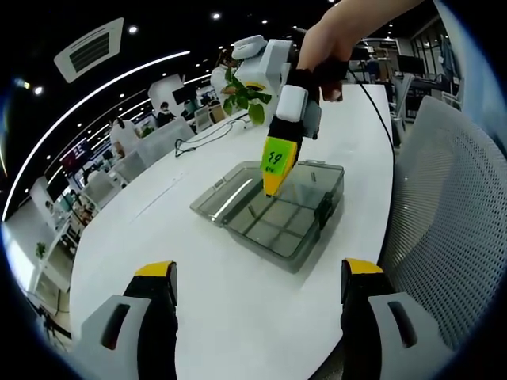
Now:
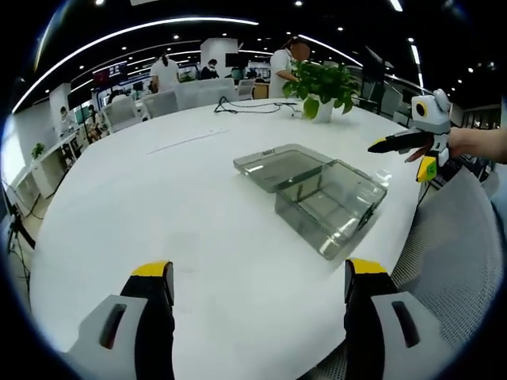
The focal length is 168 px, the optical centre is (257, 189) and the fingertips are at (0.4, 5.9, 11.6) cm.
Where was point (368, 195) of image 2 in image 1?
[324, 184]
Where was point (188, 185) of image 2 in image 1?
[163, 242]
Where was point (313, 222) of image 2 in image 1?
[267, 241]
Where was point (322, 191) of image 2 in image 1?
[279, 200]
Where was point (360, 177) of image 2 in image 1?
[312, 167]
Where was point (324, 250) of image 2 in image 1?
[288, 265]
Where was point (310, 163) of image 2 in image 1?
[257, 177]
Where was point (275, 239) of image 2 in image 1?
[240, 269]
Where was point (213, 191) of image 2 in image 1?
[182, 241]
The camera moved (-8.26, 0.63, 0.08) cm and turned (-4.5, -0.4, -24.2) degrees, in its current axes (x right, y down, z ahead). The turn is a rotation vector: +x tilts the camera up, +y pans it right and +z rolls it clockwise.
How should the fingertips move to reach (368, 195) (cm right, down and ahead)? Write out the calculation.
Match in image 1: (324, 184)
Lens distortion: too large to triangulate
Estimated depth ≈ 24.9 cm
Right of the camera ≈ 19.6 cm
Down from the camera ≈ 1.2 cm
Offset = (right, down, depth) - fingertips = (19.6, 1.2, 24.9) - (0.4, 5.9, 11.6) = (19.2, -4.7, 13.3) cm
Between the fingers? no
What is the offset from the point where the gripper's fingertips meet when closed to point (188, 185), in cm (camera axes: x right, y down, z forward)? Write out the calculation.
Match in image 1: (163, 242)
Lens distortion: too large to triangulate
Estimated depth ≈ 29.4 cm
Right of the camera ≈ -12.8 cm
Down from the camera ≈ -0.7 cm
Offset = (right, down, depth) - fingertips = (-12.8, -0.7, 29.4) - (0.4, 5.9, 11.6) = (-13.2, -6.6, 17.8) cm
Between the fingers? no
